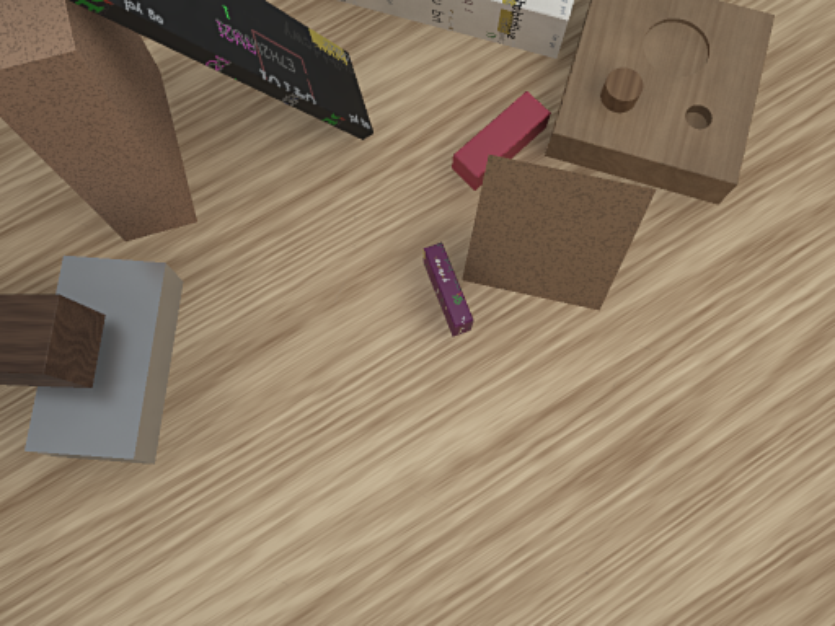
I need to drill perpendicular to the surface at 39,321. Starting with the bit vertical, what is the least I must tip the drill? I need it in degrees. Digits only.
14
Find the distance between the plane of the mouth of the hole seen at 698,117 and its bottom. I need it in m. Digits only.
0.009
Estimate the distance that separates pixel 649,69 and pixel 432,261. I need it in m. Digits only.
0.181
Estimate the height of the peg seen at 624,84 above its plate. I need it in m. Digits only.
0.014
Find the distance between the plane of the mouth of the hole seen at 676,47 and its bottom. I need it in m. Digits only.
0.003
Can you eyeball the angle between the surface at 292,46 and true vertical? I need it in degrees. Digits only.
31
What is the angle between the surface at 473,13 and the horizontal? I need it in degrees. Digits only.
90
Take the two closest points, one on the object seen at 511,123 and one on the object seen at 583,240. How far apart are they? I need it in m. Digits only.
0.023
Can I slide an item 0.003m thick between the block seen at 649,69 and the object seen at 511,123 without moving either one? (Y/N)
Y
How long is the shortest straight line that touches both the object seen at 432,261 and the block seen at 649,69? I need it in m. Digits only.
0.094
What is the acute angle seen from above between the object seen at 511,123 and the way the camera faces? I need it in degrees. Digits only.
46
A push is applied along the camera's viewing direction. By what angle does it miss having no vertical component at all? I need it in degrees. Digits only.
75
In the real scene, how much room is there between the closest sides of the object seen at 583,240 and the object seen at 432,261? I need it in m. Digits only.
0.006
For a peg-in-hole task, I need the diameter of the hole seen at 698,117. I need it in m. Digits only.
0.016
